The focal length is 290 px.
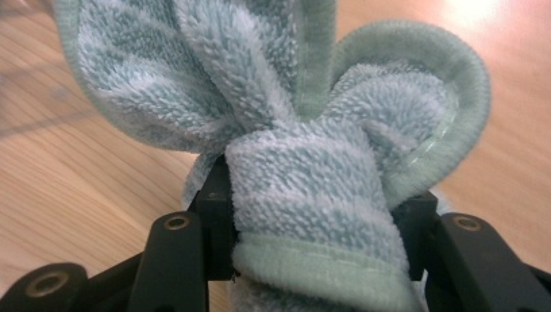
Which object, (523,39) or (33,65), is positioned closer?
(33,65)

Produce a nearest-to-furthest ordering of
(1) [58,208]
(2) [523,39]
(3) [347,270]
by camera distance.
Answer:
(3) [347,270] → (1) [58,208] → (2) [523,39]

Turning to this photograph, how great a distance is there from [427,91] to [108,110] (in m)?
0.083

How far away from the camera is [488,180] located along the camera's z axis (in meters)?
0.176

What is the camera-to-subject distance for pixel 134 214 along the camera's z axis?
0.522 feet

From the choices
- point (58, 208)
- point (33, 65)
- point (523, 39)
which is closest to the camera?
point (58, 208)

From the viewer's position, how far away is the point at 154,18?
0.235 ft

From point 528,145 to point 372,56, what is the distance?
0.175 meters

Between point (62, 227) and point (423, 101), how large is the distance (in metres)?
0.178

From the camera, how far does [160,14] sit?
71 millimetres

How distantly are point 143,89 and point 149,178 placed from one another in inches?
4.12

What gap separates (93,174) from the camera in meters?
0.167

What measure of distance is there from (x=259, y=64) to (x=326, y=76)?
0.017m

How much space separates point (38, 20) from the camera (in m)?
0.209

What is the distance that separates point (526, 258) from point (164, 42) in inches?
8.06

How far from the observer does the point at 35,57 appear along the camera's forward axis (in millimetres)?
196

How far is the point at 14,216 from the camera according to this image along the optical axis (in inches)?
6.15

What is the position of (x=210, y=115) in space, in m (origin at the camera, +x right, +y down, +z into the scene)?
(-0.018, -0.011, 0.079)

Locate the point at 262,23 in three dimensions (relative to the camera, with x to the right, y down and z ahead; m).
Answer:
(-0.003, -0.030, 0.066)

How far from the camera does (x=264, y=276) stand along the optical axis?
66 millimetres

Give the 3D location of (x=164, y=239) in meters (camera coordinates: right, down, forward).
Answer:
(-0.024, 0.018, 0.063)

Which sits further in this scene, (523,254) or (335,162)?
(523,254)

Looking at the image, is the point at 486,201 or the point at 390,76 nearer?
the point at 390,76
